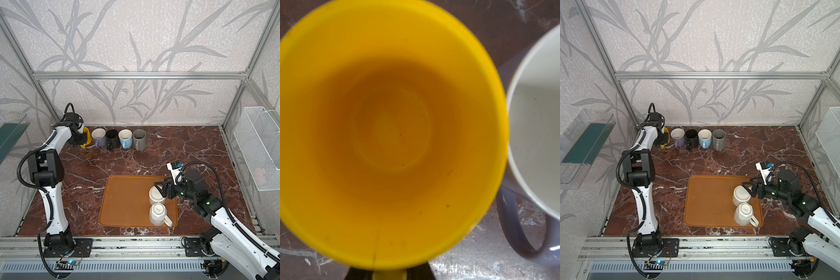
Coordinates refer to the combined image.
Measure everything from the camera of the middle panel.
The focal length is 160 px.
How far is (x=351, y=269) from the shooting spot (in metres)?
0.057

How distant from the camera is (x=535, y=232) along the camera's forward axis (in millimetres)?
177

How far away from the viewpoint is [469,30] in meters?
0.163

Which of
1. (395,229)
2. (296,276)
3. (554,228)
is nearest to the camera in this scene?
(395,229)

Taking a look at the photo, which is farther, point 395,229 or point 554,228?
point 554,228

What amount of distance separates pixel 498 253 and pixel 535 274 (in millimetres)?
38

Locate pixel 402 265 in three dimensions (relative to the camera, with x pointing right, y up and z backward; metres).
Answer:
(-0.007, -0.041, -0.058)

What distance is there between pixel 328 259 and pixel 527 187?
7.67 inches

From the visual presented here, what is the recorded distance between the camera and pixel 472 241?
6.78 inches

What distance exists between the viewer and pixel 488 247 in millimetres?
174

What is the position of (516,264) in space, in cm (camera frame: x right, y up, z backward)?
(9.0, -11.2, -17.7)

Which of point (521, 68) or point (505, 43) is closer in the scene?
point (521, 68)

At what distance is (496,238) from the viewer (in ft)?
0.571

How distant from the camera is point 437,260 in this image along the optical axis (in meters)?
0.170

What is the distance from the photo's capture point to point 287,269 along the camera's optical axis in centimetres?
16.0

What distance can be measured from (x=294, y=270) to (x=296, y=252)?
2.0cm

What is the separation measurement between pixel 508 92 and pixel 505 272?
0.578 feet

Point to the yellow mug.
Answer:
(380, 135)
